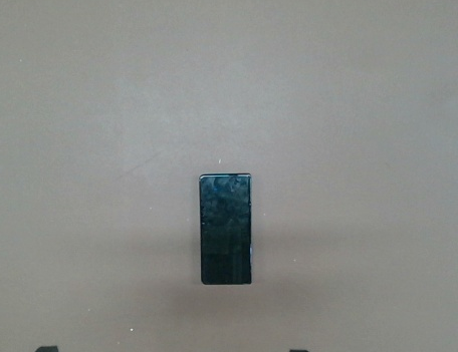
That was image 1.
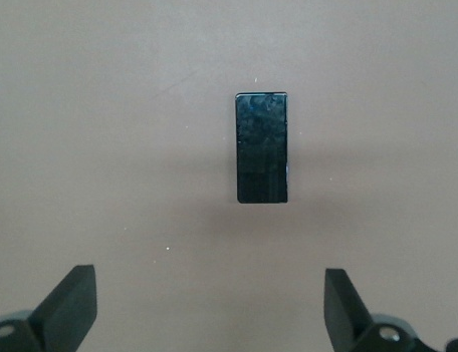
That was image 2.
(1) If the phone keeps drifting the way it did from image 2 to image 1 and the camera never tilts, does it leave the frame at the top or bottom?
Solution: bottom
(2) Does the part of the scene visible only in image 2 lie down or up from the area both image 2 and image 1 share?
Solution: down
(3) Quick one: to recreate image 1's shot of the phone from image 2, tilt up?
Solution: yes
